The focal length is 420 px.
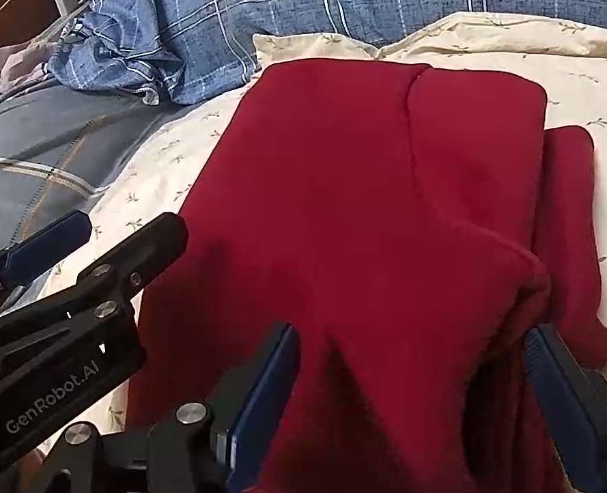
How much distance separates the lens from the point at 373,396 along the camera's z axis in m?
0.118

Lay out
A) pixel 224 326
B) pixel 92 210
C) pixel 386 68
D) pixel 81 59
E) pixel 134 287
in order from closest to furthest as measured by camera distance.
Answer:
1. pixel 134 287
2. pixel 224 326
3. pixel 386 68
4. pixel 92 210
5. pixel 81 59

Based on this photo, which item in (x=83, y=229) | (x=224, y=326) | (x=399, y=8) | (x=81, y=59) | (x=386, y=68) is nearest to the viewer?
(x=224, y=326)

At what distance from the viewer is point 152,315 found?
0.184m

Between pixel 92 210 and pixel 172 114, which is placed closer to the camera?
pixel 92 210

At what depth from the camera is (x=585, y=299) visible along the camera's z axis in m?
0.133

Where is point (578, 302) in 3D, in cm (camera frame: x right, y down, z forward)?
(10.2, 2.3, 13.3)

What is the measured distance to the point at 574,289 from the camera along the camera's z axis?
13.7 cm

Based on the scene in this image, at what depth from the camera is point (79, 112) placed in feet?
1.563

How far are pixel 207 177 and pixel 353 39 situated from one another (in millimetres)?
278

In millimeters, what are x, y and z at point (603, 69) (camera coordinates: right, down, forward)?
(240, -146, 256)

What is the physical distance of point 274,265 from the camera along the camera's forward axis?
16.5 cm

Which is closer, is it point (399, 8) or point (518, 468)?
point (518, 468)

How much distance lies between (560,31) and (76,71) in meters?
0.582

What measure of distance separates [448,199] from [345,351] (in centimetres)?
7.2

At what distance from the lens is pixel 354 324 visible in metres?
0.133

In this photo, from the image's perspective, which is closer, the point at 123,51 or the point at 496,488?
the point at 496,488

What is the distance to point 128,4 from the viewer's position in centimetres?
51.3

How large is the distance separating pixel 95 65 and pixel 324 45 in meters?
0.318

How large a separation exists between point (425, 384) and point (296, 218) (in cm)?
9.2

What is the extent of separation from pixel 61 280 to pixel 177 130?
20.0 cm

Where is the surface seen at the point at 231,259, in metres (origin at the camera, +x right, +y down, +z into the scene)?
(-0.031, 0.006, 0.177)

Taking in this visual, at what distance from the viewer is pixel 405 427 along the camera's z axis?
0.351 ft
